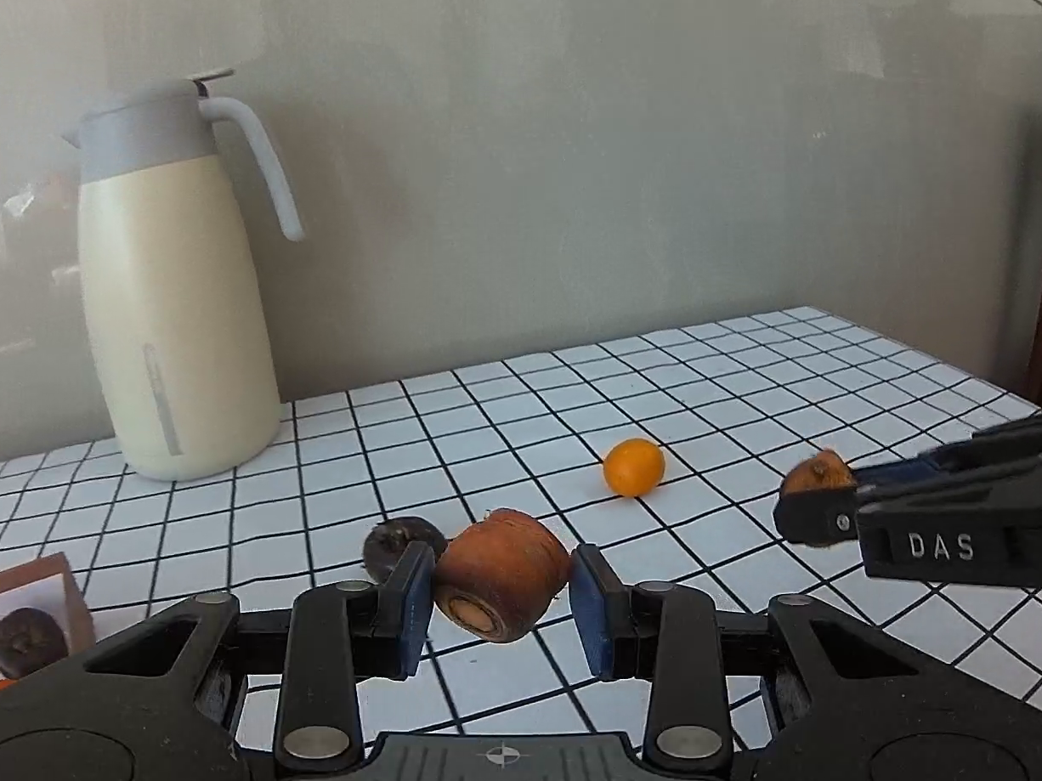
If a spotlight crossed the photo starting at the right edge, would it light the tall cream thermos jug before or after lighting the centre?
after
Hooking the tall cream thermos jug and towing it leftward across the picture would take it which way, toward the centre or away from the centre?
away from the centre
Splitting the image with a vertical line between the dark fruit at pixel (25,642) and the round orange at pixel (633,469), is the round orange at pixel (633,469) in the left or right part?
right
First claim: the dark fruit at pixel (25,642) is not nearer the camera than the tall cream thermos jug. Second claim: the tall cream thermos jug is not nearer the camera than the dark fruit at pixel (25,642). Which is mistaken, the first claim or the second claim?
the first claim
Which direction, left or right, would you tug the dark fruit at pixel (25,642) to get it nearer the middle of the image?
right
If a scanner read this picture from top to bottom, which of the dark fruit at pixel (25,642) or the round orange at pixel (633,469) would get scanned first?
the round orange
